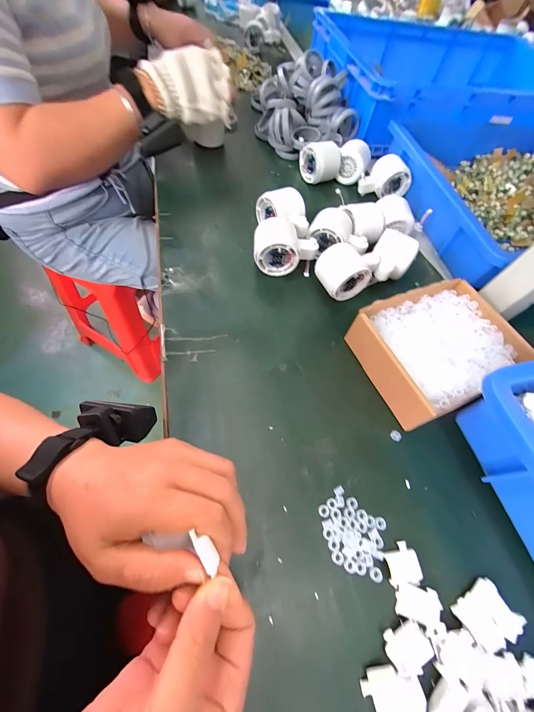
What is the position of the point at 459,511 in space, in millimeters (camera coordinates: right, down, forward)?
(186, 151, 277)

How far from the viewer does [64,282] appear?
0.95 metres

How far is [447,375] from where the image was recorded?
0.31 m

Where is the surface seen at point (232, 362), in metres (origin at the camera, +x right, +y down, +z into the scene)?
(-0.039, 0.007, 0.323)

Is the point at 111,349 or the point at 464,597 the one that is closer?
the point at 464,597

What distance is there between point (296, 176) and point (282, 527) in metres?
0.60

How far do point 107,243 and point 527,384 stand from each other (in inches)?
27.82

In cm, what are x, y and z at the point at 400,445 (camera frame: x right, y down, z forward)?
(14.1, 9.4, 30.1)

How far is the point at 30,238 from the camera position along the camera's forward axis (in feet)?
1.88

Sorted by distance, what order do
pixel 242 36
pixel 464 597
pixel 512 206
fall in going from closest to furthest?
pixel 464 597
pixel 512 206
pixel 242 36

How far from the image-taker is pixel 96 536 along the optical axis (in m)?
0.17

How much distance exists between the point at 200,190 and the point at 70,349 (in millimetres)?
860

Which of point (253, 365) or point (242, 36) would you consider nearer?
point (253, 365)

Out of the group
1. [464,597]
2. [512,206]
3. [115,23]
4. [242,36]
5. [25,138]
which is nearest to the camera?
[464,597]

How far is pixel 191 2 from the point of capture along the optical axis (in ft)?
2.98

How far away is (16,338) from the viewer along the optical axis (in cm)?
116.1

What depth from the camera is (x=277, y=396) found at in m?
0.31

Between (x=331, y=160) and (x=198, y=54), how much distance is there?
0.25 meters

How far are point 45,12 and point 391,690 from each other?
801 millimetres

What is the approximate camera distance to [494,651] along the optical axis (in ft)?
0.72

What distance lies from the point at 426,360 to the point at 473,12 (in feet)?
5.76

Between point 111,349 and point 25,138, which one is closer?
point 25,138

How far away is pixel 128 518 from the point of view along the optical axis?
165 mm
